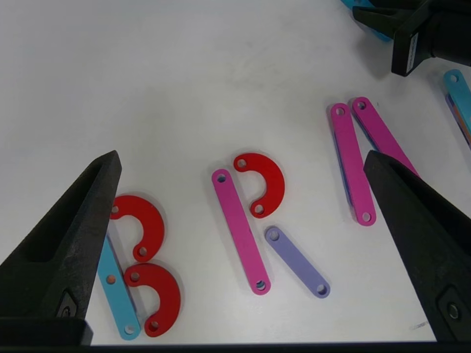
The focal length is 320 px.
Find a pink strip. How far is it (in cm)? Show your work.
Location: (252, 264)
Endpoints: (218, 169), (263, 294)
Apparent span = √((263 - 218)² + (294 - 169)²) = 133 px
Real span ≈ 13.1 cm
Distance from the camera = focal length · real span / apparent span = 320 · 13.1 / 133 = 31.5 cm
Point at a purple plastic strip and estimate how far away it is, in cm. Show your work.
Location: (307, 273)
Endpoints: (267, 228), (327, 296)
Apparent span = √((327 - 267)² + (296 - 228)²) = 91 px
Real span ≈ 9.1 cm
Distance from the camera = focal length · real span / apparent span = 320 · 9.1 / 91 = 32.0 cm
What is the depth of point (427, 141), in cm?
34.2
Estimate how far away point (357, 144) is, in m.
0.329
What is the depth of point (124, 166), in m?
0.329
